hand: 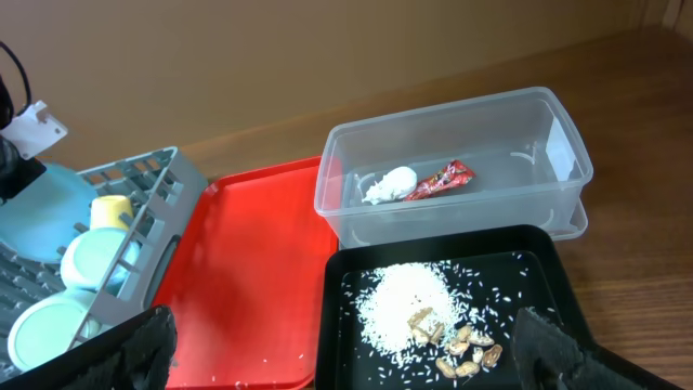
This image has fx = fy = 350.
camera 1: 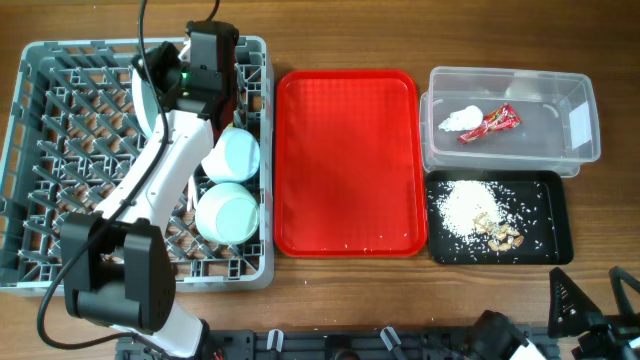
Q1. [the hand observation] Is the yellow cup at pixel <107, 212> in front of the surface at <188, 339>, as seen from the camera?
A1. nope

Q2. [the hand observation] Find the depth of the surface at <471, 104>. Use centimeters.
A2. ~49.6 cm

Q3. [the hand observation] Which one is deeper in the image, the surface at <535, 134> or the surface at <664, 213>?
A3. the surface at <535, 134>

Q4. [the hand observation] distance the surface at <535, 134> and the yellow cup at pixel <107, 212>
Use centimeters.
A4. ~70.0 cm

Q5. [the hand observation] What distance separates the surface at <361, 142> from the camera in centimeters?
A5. ~56.5 cm

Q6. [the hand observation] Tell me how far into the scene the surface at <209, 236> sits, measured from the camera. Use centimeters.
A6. ~62.7 cm

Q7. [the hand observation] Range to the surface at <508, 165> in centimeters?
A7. ~52.0 cm

